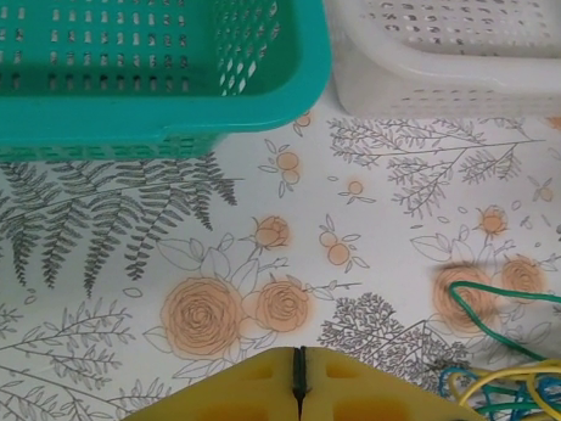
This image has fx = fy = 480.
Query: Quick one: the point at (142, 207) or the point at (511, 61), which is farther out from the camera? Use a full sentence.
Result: Of the point at (511, 61) and the point at (142, 207), the one with the larger depth is the point at (142, 207).
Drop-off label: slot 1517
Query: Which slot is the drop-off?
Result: Slot 1517
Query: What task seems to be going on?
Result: The robot seems to be sorting cables or cords into baskets.
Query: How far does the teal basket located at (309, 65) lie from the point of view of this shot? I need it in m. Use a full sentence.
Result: Looking through the camera, the teal basket located at (309, 65) is about 0.172 m away.
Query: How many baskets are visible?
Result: There are two baskets in view.
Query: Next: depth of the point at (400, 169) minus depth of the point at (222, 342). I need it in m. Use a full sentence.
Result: The difference in camera distance, the point at (400, 169) minus the point at (222, 342), is 0.053 m.
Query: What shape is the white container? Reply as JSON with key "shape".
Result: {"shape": "rectangular with rounded corners"}
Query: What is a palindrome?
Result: A palindrome is a word or phrase that reads the same forwards and backwards.
